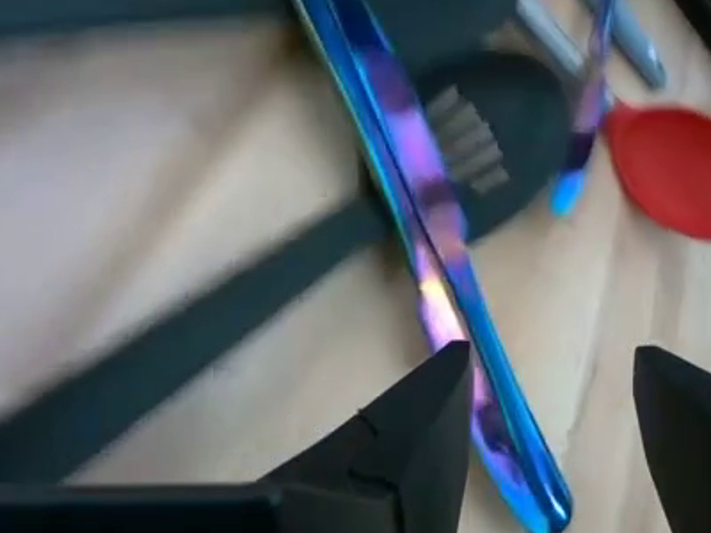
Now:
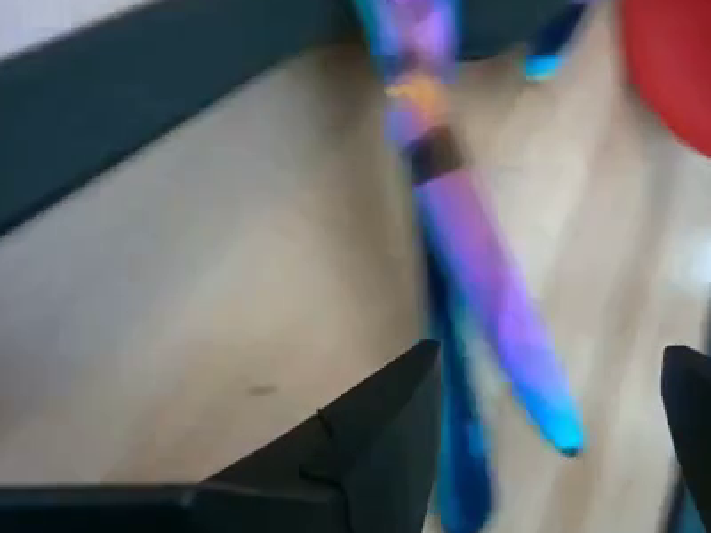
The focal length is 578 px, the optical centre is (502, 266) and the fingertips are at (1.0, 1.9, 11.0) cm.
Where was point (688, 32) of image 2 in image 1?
[665, 155]
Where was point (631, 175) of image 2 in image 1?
[645, 262]
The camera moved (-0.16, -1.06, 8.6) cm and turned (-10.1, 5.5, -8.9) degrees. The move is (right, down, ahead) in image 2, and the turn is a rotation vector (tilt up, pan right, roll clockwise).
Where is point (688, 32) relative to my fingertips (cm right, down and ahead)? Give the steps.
Match in image 1: (665, 155)
Lens distortion: small
Without the rotation = (665, 155) rotated by (10.1, -5.5, 8.9) degrees = (636, 72)
Parallax in x = 636 - 688 = -52 px
Pixels from centre = 636 - 502 = 134 px
Depth = (focal length * move right - pixels from centre * move ahead) / parallax = (578 * (-0.16) - 134 * 8.6) / (-52) = (-92.48 - 1152.4) / (-52) = -1244.88 / (-52) = 23.9 cm
Right of the camera = (x - centre x) * depth / focal length = (688 - 502) * 23.9 / 578 = 7.7 cm
Down from the camera = (y - centre y) * depth / focal length = (32 - 266) * 23.9 / 578 = -9.7 cm
Offset = (right, down, depth) - fingertips = (7.7, -9.7, 23.9) - (1.0, 1.9, 11.0) = (6.7, -11.6, 12.9) cm
Is that point where the fingertips would close? no
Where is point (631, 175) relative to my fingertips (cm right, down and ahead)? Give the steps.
Match in image 1: (645, 262)
Lens distortion: small
Without the rotation = (645, 262) rotated by (10.1, -5.5, 8.9) degrees = (596, 178)
Parallax in x = 596 - 631 = -35 px
Pixels from centre = 596 - 502 = 94 px
Depth = (focal length * move right - pixels from centre * move ahead) / parallax = (578 * (-0.16) - 94 * 8.6) / (-35) = (-92.48 - 808.4) / (-35) = -900.88 / (-35) = 25.7 cm
Right of the camera = (x - centre x) * depth / focal length = (631 - 502) * 25.7 / 578 = 5.7 cm
Down from the camera = (y - centre y) * depth / focal length = (175 - 266) * 25.7 / 578 = -4.0 cm
Offset = (right, down, depth) - fingertips = (5.7, -4.0, 25.7) - (1.0, 1.9, 11.0) = (4.7, -5.9, 14.7) cm
Is that point where the fingertips would close? no
